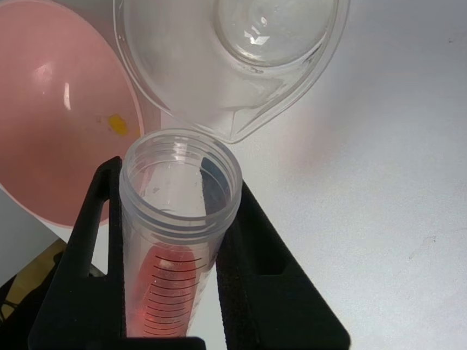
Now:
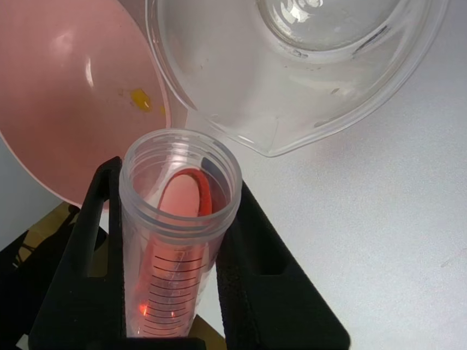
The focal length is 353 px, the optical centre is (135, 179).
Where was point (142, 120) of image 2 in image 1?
[120, 143]
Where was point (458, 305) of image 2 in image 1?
[431, 295]
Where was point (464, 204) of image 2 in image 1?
[417, 195]
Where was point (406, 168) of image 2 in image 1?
[363, 166]
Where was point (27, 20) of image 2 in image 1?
[9, 55]
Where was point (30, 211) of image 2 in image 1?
[15, 256]
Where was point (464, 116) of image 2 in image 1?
[402, 114]
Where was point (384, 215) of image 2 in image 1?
[351, 213]
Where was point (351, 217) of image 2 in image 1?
[321, 219]
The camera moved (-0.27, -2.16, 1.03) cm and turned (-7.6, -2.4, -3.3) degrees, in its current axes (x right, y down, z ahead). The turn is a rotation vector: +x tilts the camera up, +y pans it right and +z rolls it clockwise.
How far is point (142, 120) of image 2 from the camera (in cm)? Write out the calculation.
Same point in image 1: (120, 143)
Lens distortion: small
Without the rotation = (120, 143) rotated by (7.6, 2.4, 3.3) degrees = (138, 94)
Parallax in y = 94 - 120 = -26 px
Pixels from centre = 94 - 179 = -85 px
Depth = (focal length · move down - pixels from centre · move ahead) / parallax = (353 · (-2.16) - (-85) · 1.03) / (-26) = (-762.48 - (-87.55)) / (-26) = -674.93 / (-26) = 26.0 cm
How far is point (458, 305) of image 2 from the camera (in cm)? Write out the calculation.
Same point in image 1: (431, 295)
Lens distortion: small
Without the rotation = (431, 295) rotated by (7.6, 2.4, 3.3) degrees = (439, 265)
Parallax in y = 265 - 305 = -40 px
Pixels from centre = 265 - 179 = 86 px
Depth = (focal length · move down - pixels from centre · move ahead) / parallax = (353 · (-2.16) - 86 · 1.03) / (-40) = (-762.48 - 88.58) / (-40) = -851.06 / (-40) = 21.3 cm
